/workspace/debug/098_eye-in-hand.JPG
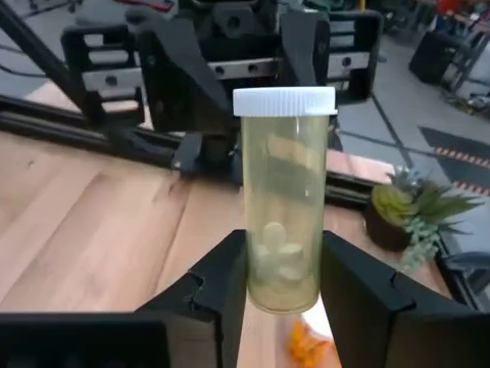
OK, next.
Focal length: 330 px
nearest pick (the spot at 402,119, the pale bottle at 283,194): The pale bottle at 283,194.
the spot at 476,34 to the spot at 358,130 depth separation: 110.7 centimeters.
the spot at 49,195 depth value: 43.3 centimeters.
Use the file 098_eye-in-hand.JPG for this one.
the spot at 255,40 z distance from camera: 18.6 centimeters.
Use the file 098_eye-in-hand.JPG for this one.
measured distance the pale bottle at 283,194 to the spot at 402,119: 338.8 centimeters.
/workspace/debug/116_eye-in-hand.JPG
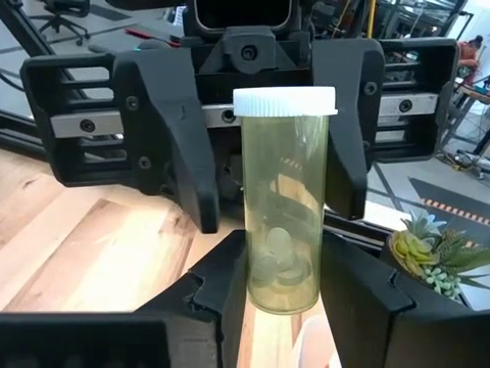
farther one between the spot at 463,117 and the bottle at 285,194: The spot at 463,117.
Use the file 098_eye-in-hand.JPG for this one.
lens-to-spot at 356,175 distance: 61.4 centimeters.
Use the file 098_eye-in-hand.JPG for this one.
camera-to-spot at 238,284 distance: 8.1 centimeters.
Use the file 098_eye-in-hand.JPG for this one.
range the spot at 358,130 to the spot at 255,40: 272.9 centimeters.
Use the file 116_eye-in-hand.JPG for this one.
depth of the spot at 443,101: 14.7 centimeters.
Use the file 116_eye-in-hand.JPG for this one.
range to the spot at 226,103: 14.3 centimeters.
